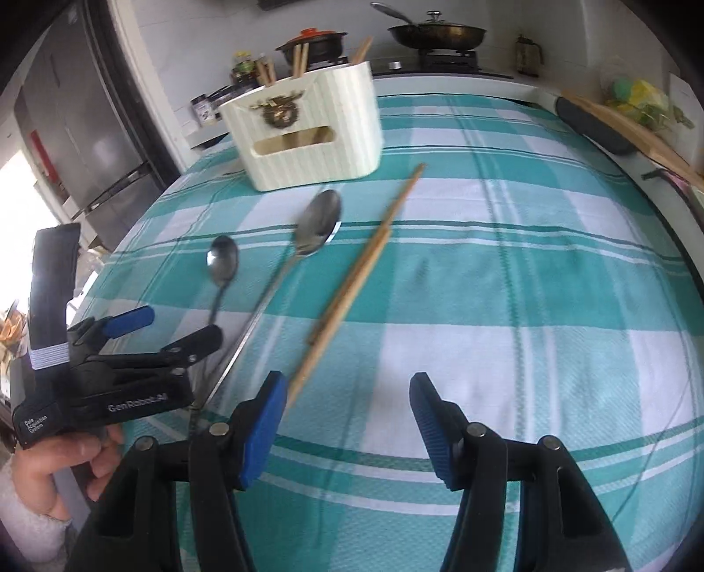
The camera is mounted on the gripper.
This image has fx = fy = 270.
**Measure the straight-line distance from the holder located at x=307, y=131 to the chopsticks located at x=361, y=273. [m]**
0.168

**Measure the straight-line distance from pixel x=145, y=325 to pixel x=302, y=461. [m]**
0.199

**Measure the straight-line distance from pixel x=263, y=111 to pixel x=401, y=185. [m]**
0.162

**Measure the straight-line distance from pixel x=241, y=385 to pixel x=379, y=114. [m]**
0.515

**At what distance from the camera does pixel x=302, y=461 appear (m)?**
0.120

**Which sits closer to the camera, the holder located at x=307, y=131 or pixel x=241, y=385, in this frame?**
pixel x=241, y=385

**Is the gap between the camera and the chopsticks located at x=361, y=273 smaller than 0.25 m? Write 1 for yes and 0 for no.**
1

